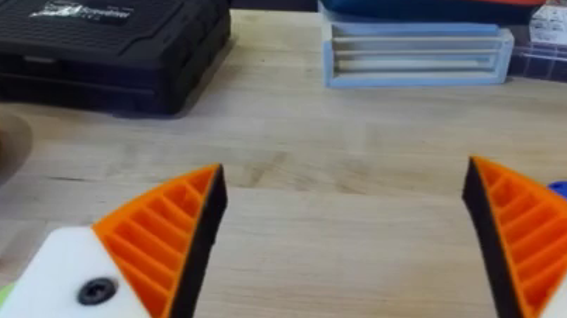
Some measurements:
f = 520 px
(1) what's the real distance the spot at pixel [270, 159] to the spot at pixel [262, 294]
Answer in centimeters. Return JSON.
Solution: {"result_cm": 13.2}
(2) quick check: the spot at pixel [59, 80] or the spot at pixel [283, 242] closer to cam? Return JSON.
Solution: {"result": "spot at pixel [283, 242]"}
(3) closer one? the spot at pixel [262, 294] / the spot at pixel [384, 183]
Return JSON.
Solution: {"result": "spot at pixel [262, 294]"}
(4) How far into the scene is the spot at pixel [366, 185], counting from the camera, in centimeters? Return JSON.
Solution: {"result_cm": 40.5}
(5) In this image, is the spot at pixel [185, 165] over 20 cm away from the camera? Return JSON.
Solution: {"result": true}
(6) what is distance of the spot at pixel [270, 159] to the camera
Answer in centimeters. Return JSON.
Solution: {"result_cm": 43.6}
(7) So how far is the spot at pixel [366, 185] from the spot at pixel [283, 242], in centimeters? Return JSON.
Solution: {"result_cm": 8.5}
